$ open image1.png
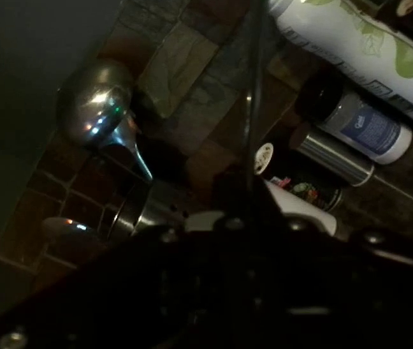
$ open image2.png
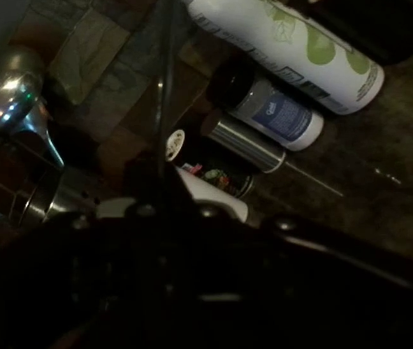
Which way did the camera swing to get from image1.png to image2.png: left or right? right
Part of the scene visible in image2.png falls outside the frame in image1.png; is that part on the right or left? right
